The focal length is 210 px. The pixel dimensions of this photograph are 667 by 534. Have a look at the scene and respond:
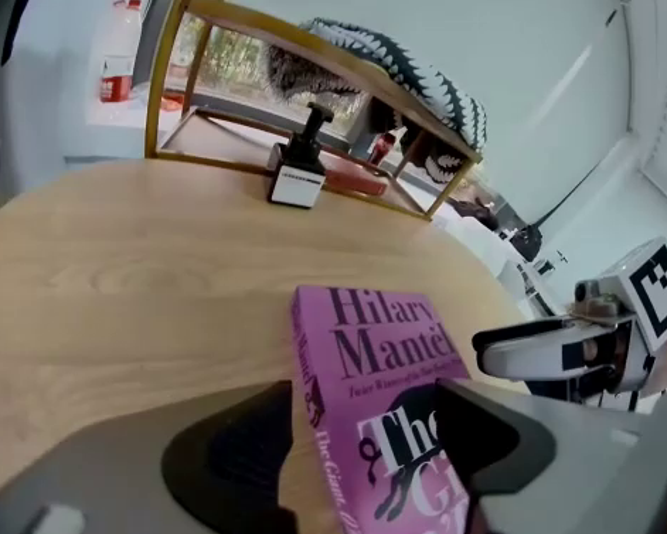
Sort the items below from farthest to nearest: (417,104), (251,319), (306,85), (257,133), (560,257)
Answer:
(560,257) > (257,133) > (306,85) > (417,104) > (251,319)

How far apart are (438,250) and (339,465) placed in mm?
450

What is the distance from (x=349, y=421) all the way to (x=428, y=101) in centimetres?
43.1

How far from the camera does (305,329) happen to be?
149mm

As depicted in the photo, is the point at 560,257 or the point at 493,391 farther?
the point at 560,257

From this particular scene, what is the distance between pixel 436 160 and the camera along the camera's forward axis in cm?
57.9

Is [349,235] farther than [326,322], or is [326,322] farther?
[349,235]

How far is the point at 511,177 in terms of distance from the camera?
112.8 cm

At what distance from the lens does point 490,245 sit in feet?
3.31

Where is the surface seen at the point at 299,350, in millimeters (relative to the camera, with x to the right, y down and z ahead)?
(-26, 62, 153)

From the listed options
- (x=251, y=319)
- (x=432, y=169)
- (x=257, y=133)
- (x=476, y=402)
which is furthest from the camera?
(x=432, y=169)

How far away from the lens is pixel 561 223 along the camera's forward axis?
1.67 meters

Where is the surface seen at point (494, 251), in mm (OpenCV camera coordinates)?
(916, -102, 1012)

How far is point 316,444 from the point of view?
0.12m

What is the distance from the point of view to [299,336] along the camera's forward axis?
0.16m

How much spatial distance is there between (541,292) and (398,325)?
1451 millimetres

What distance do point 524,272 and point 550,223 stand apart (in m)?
1.50

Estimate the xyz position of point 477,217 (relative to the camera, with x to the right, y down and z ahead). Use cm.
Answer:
(94.0, -34.4, 119.9)

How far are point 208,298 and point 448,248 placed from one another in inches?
20.06

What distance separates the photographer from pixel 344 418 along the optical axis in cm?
11.3

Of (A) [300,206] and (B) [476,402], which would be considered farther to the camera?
(A) [300,206]

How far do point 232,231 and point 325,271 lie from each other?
0.11 meters

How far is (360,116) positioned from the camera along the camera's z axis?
32.02 inches
